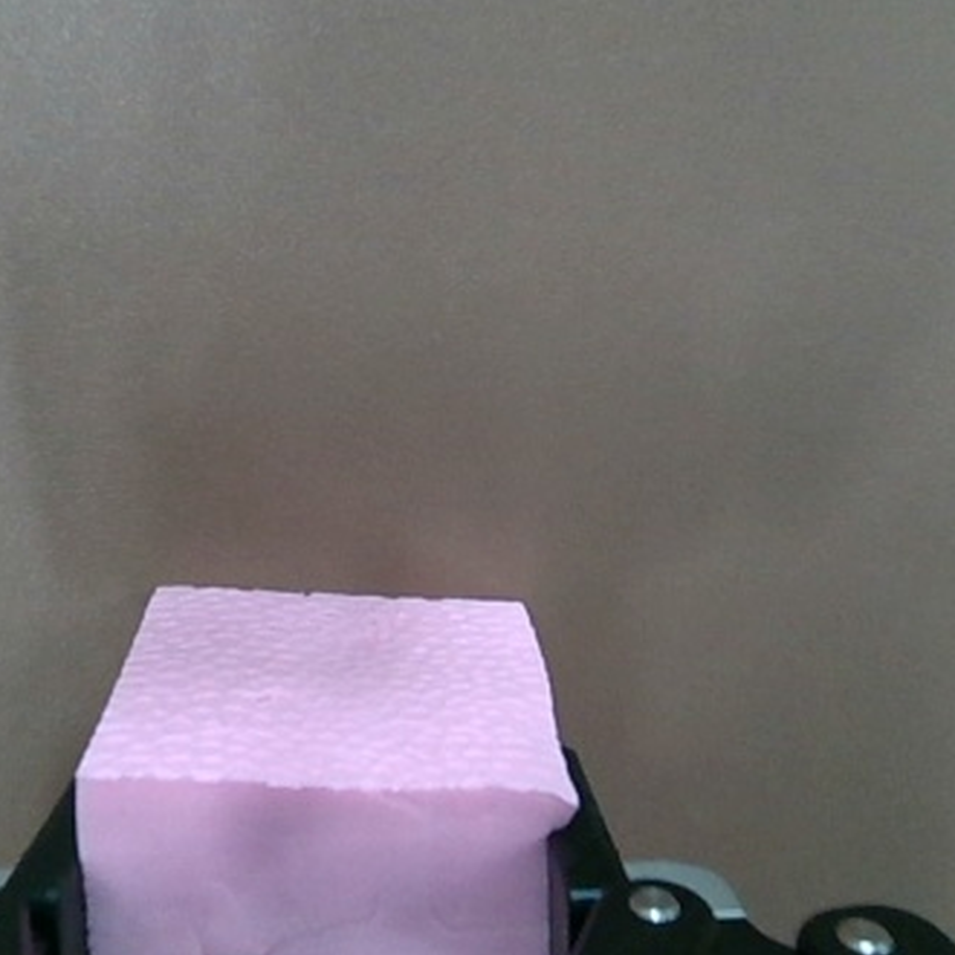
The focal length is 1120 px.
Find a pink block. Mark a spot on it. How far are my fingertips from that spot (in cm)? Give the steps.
Where the fingertips would meet: pixel (332, 800), depth ≈ 16.4 cm
Pink block: pixel (325, 791), depth ≈ 11.7 cm
Forward = object depth - fingertip depth = 11.7 - 16.4 = -4.7 cm
Right of the fingertips ≈ 0.2 cm
Down from the fingertips ≈ -1.8 cm
Straight-line distance = √(forward² + right² + down²) = √((-4.7)² + 0.2² + (-1.8)²) = 5.0 cm
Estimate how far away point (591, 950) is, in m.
0.106
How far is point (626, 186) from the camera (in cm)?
17.1
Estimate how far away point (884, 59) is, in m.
0.170
